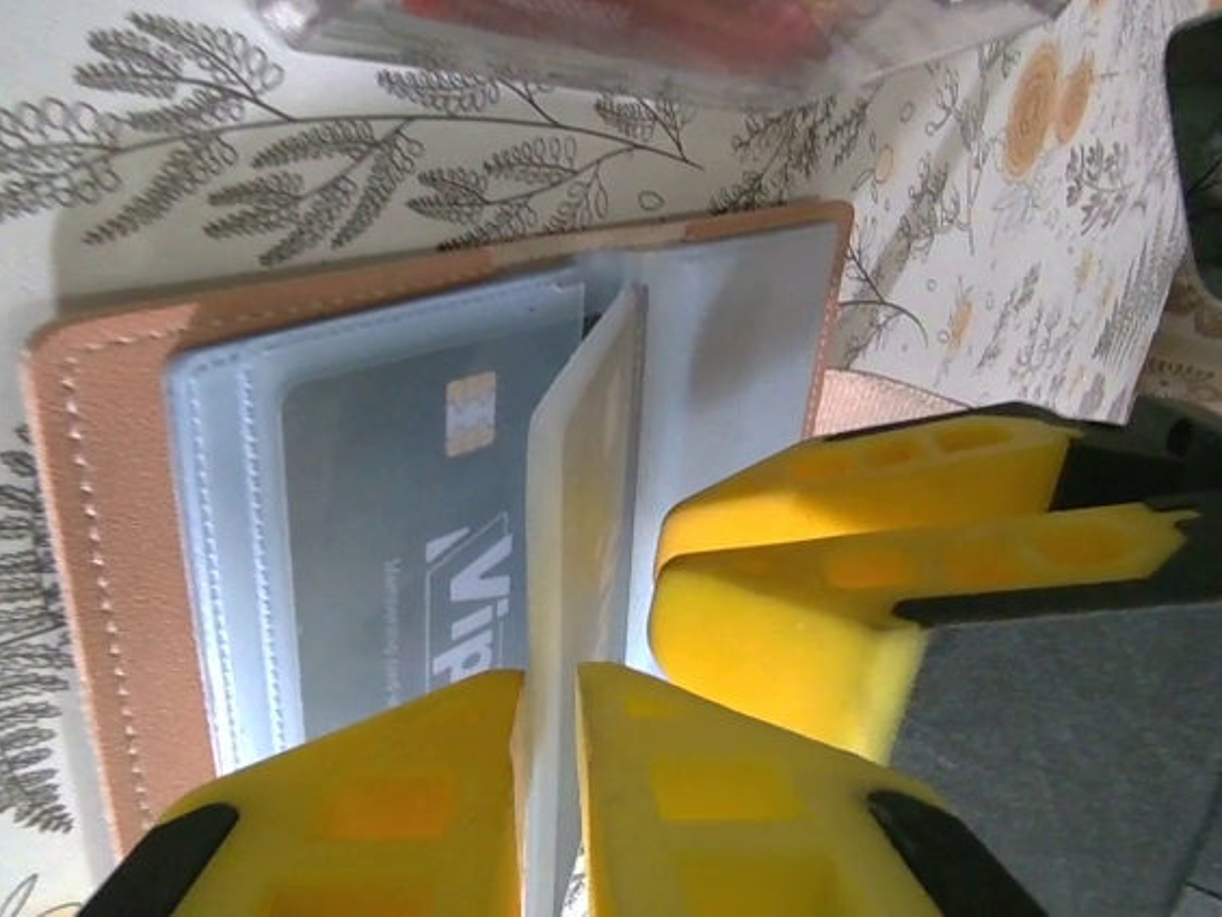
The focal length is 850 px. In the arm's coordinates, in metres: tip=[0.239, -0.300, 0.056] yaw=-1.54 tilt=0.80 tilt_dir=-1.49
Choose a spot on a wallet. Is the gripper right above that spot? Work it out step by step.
Wallet: pixel (349, 485)
Going straight down, the gripper lands at: (392, 595)
Offset right in the image ≈ -0.004 m
Offset up in the image ≈ 0.019 m
Image right, in the arm's axes = (cos(yaw), sin(yaw)) = (cos(-1.54), sin(-1.54)) = (0.031, -1.000)
Image up, in the arm's axes = (-sin(yaw), cos(yaw)) = (1.000, 0.031)
Move = offset right × image right + offset up × image up = -0.004 × (0.031, -1.000) + 0.019 × (1.000, 0.031) = (0.019, 0.005) m
Goal = tip + move = (0.239, -0.300) + (0.019, 0.005) = (0.258, -0.295) m
Distance to move = √(0.019² + 0.005²) = 0.01965 m
Lined up (within 0.02 m)? 0.01965 < 0.02, so yes
